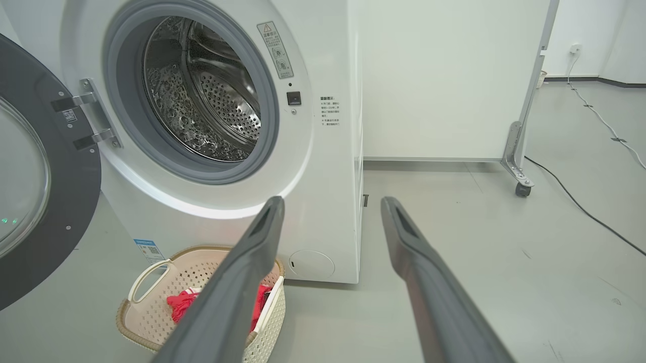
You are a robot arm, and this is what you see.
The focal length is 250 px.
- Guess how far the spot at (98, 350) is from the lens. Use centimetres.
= 54.1
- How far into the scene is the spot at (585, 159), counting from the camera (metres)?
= 1.057
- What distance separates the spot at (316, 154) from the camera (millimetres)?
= 431
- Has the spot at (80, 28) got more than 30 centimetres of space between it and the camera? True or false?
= true
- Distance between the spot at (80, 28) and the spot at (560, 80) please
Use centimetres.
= 364.8
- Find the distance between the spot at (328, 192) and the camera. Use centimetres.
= 47.2
